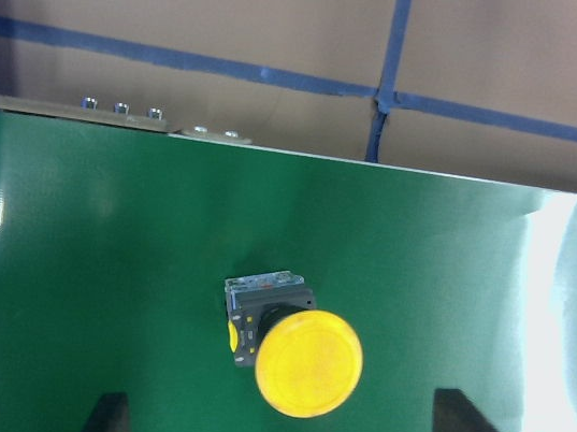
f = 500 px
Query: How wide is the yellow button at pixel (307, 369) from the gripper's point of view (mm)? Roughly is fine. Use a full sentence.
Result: The yellow button at pixel (307, 369) is approximately 44mm in width.
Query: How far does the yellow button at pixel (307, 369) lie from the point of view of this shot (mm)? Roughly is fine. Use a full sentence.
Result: The depth at the yellow button at pixel (307, 369) is 196mm.
